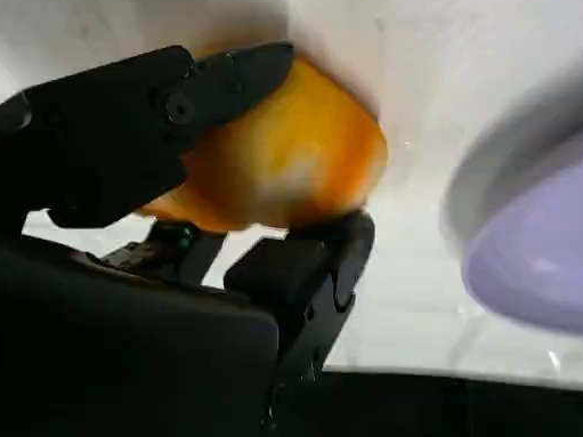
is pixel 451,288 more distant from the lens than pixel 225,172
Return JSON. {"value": true}
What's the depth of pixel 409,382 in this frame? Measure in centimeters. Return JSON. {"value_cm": 81.4}
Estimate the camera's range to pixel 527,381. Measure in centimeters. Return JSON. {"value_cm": 45.8}
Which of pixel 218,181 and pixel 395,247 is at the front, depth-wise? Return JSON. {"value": "pixel 218,181"}
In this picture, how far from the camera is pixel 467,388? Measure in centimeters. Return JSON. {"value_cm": 80.6}
